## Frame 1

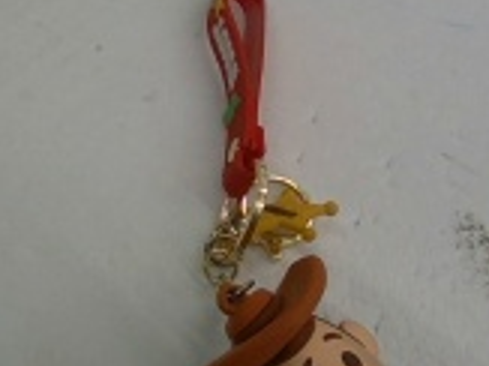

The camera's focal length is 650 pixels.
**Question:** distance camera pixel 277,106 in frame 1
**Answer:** 22.4 centimetres.

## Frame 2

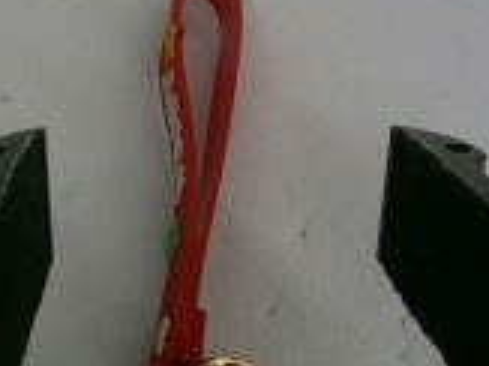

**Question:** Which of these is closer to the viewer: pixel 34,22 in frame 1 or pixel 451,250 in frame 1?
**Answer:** Pixel 451,250 in frame 1.

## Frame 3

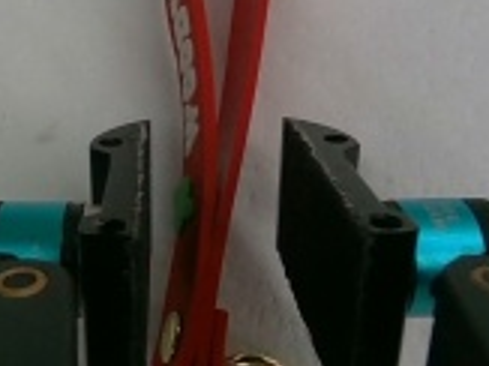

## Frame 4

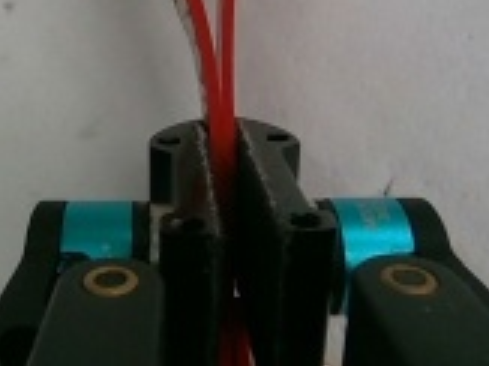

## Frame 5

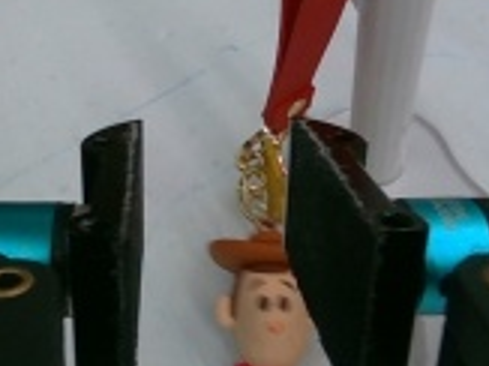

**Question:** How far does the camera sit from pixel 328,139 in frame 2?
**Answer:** 16.2 centimetres.

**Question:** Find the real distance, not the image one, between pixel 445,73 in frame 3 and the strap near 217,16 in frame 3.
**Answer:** 4.3 centimetres.

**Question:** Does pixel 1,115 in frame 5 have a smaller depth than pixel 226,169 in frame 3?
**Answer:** No.

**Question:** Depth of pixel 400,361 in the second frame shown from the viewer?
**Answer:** 14.4 centimetres.

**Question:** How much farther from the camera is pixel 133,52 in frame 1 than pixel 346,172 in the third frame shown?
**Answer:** 15.0 centimetres.

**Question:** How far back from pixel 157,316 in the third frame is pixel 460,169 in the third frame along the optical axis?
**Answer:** 2.5 centimetres.

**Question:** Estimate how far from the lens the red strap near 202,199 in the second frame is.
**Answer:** 14.7 centimetres.

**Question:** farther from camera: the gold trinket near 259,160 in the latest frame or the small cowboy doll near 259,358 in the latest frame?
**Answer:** The gold trinket.

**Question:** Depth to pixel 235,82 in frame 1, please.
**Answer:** 21.6 centimetres.

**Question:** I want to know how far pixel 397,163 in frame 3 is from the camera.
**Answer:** 12.1 centimetres.

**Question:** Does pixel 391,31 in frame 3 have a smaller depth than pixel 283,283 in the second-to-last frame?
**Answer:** No.

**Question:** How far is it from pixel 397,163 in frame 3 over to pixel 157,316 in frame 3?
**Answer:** 5.2 centimetres.

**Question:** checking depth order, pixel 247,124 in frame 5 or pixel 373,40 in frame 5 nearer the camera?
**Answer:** Pixel 373,40 in frame 5.

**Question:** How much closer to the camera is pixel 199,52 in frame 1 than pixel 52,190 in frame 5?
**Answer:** 3.6 centimetres.

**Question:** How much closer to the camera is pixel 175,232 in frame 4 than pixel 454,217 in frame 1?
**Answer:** 12.6 centimetres.

